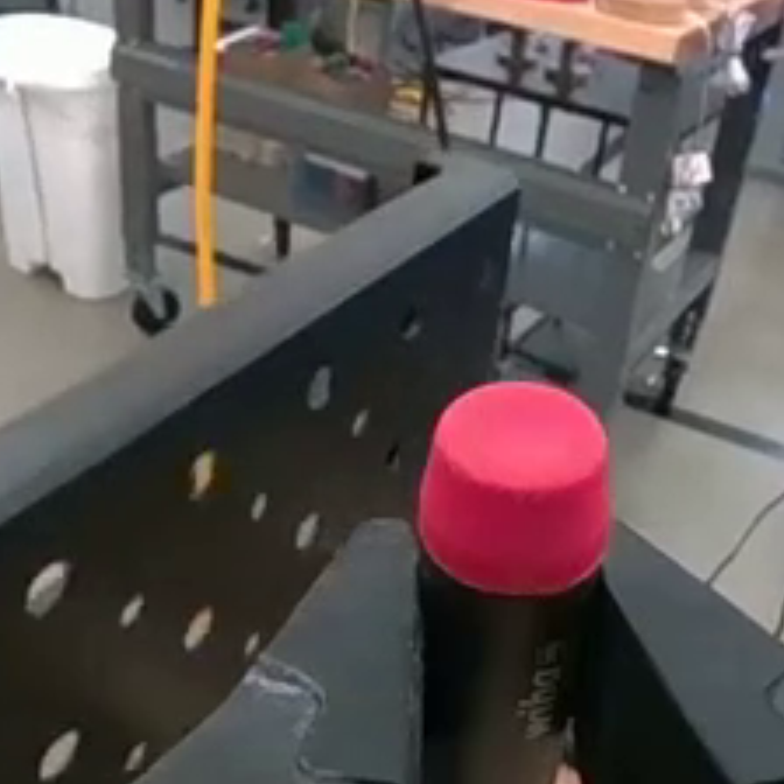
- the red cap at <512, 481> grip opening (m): 0.015
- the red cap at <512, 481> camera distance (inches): 3.4
